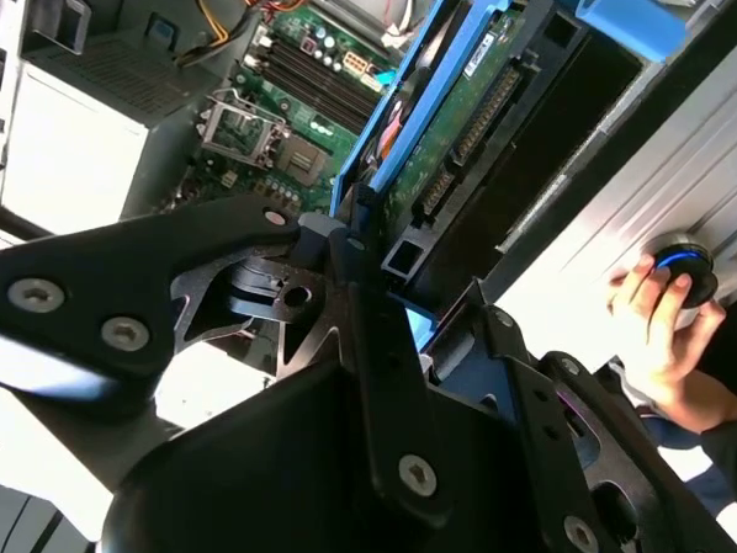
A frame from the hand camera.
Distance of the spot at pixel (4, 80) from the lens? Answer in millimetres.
~290mm.
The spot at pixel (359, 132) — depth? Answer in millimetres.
~437mm.
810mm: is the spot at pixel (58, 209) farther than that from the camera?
No.
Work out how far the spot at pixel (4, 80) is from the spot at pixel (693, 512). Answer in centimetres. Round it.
~38cm.
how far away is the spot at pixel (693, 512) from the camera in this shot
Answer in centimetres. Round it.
~9cm.
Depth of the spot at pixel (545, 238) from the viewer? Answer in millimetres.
~313mm.
